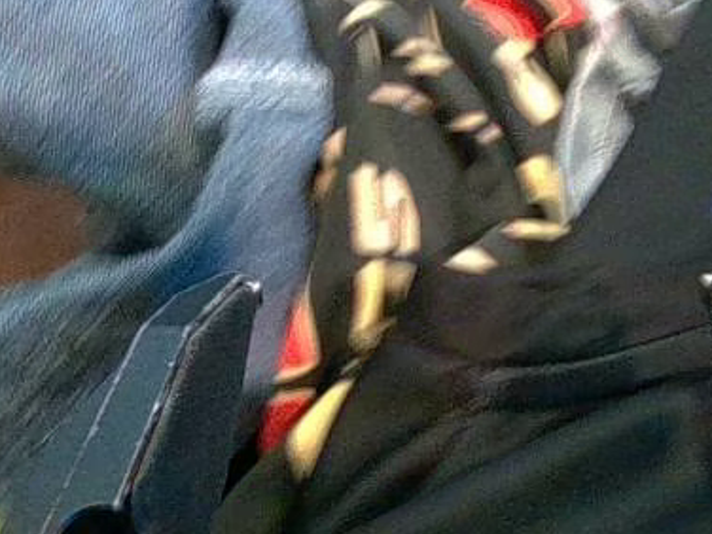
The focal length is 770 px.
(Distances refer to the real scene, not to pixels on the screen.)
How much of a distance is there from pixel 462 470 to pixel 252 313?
0.152ft

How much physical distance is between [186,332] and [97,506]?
0.024 metres

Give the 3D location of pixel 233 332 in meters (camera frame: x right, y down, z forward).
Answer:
(-0.015, 0.008, 0.101)

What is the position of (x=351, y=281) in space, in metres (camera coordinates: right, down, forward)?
(-0.001, 0.002, 0.140)

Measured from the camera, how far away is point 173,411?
0.079m

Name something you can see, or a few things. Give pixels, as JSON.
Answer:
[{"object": "black patterned garment", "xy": [444, 125]}]

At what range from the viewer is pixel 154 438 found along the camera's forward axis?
2.95 inches

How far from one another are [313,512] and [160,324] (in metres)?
0.053

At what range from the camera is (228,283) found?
0.103m

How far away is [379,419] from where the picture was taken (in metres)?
0.133

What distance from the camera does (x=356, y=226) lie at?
0.143m

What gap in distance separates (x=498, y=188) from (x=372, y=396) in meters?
0.054

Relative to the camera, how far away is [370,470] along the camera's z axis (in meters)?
0.131

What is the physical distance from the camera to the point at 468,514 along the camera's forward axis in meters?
0.125

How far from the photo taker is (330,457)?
130 mm
